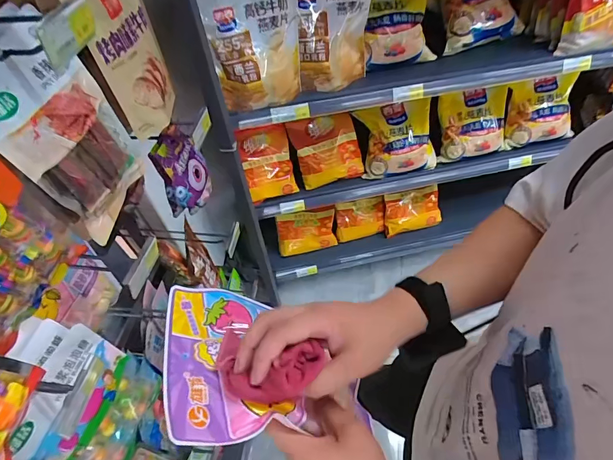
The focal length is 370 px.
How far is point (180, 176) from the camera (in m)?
0.749
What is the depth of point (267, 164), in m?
1.189
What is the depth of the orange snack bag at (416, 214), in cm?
149.9
